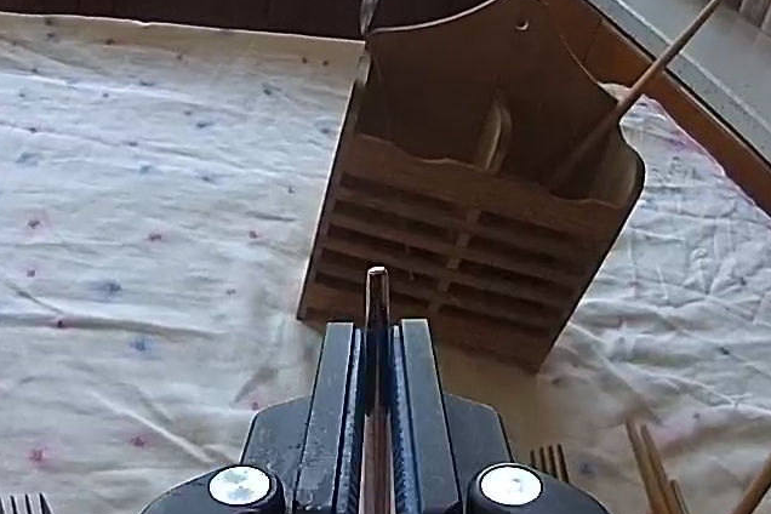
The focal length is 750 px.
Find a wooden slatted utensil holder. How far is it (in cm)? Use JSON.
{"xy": [467, 114], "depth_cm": 39.1}
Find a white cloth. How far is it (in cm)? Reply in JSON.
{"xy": [23, 251], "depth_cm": 37.6}
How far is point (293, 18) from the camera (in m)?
1.40
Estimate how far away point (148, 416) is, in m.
0.31
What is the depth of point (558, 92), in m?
0.39
